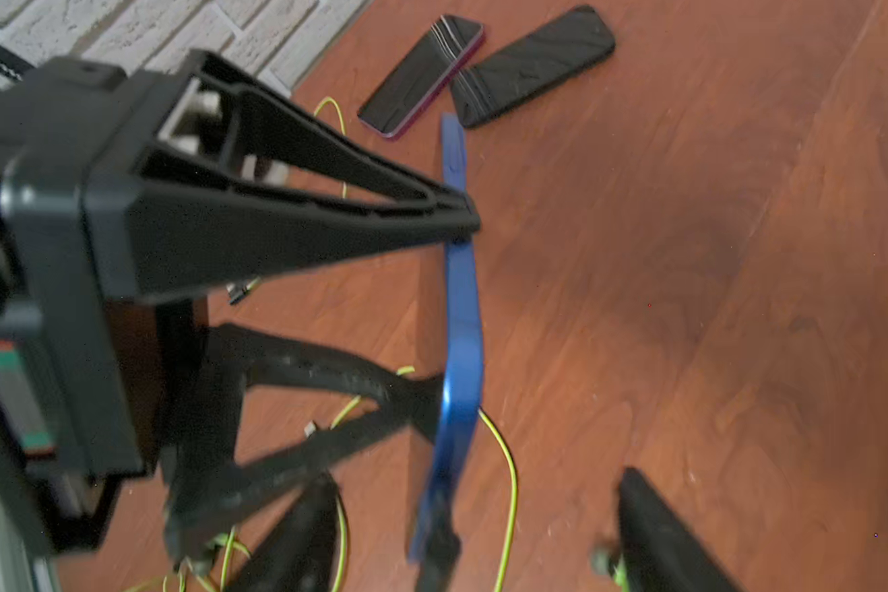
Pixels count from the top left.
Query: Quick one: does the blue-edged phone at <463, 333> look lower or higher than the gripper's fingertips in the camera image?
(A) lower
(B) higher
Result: (B) higher
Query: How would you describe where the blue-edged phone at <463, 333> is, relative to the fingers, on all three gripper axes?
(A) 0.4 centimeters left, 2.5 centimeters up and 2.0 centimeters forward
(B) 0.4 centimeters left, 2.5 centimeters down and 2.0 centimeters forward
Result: (A) 0.4 centimeters left, 2.5 centimeters up and 2.0 centimeters forward
